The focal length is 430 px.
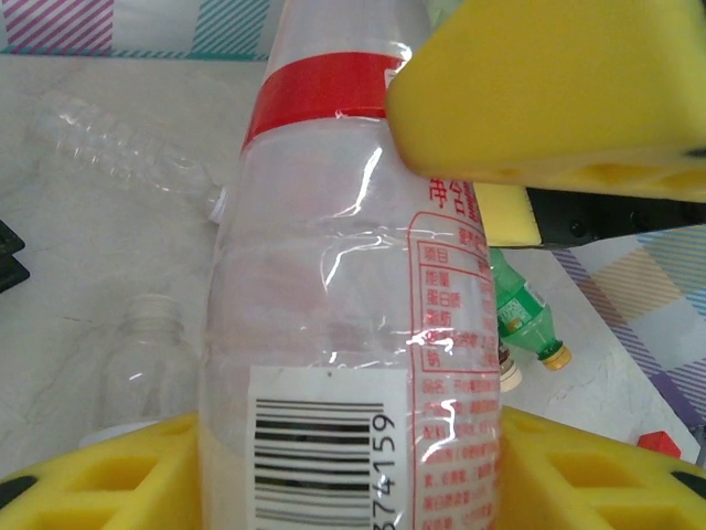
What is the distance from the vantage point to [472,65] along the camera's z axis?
0.056m

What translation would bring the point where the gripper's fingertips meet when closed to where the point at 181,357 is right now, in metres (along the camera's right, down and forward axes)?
(-0.120, 0.030, 0.220)

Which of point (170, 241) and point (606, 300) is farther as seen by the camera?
point (606, 300)

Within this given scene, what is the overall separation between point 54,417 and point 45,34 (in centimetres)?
35.4

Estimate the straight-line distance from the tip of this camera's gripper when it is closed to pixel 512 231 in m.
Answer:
0.080

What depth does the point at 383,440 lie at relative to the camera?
2.24 inches

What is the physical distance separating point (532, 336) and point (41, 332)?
430 millimetres

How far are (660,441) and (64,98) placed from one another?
2.298ft

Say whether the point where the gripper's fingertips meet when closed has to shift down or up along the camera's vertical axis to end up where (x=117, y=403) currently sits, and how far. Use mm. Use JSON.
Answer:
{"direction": "down", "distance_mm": 54}

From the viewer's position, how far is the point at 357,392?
58 mm

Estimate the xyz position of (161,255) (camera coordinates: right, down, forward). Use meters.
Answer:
(-0.149, -0.009, 0.347)

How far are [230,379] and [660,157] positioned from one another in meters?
0.062

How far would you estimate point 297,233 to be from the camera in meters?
0.065

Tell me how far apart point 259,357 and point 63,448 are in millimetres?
266

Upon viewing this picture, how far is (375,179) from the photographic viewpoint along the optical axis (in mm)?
66

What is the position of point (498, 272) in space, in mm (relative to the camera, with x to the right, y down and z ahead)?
(158, 6, 453)

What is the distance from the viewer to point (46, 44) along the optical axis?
408 millimetres

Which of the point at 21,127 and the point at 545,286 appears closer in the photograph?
the point at 21,127

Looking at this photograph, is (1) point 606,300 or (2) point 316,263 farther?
(1) point 606,300

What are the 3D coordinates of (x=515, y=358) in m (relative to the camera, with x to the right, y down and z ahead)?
(0.189, 0.103, 0.483)

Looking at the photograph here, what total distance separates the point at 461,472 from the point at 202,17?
1.776 ft

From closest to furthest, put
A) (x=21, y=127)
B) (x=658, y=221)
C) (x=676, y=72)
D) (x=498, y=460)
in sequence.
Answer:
1. (x=676, y=72)
2. (x=498, y=460)
3. (x=658, y=221)
4. (x=21, y=127)

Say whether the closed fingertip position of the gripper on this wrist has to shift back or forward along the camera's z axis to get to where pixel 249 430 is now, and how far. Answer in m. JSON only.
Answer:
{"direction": "back", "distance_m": 0.033}

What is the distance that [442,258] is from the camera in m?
0.066

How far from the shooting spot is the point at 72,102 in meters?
0.376

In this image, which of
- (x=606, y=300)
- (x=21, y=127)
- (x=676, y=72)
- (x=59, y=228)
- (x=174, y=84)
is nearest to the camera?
(x=676, y=72)

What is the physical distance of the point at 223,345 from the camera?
6.6 centimetres
